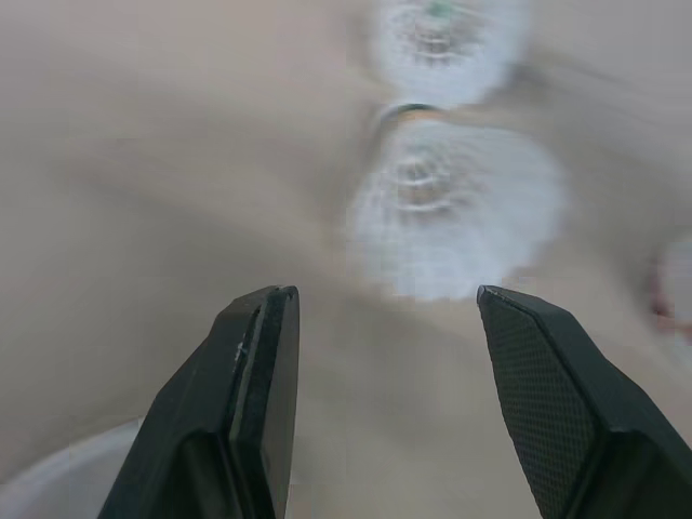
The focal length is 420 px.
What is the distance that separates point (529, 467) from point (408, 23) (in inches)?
7.92

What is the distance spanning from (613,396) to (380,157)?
12.1cm

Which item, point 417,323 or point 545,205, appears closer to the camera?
point 417,323

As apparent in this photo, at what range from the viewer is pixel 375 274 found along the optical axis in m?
0.132

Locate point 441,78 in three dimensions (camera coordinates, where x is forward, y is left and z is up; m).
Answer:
(0.189, -0.043, 0.082)

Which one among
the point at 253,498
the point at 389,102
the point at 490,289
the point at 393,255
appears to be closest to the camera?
the point at 253,498

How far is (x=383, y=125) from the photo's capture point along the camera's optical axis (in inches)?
6.74

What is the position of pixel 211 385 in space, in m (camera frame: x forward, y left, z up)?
(0.061, 0.019, -0.018)

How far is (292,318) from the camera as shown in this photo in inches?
3.46

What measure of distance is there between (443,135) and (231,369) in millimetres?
142

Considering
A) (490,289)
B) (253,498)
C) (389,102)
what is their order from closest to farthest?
1. (253,498)
2. (490,289)
3. (389,102)

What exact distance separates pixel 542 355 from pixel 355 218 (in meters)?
0.084

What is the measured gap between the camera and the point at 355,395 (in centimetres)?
9.3

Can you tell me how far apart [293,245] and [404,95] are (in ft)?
0.306

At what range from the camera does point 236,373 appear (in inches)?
2.47

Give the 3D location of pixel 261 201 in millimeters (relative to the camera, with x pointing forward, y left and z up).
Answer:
(140, 28, 20)

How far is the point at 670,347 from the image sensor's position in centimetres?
13.6

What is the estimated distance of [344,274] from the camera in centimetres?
12.9

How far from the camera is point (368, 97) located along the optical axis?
0.178 metres

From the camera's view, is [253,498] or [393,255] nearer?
[253,498]

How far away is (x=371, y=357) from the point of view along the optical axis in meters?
0.106

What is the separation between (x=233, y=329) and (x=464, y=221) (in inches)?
4.16

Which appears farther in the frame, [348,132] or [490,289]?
[348,132]
